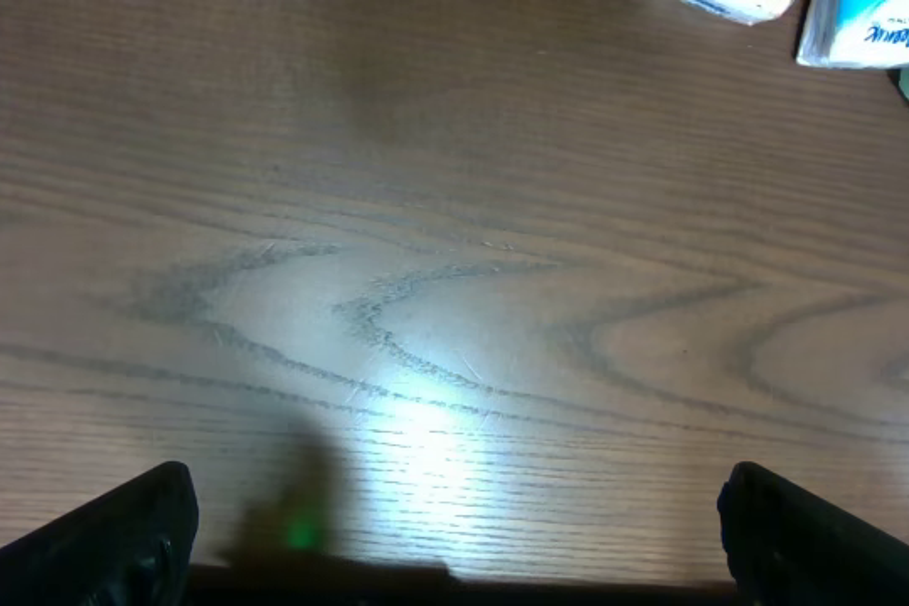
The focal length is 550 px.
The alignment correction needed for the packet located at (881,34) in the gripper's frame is eighteen centimetres right and seven centimetres up.
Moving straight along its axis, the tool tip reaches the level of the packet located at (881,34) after nineteen centimetres.
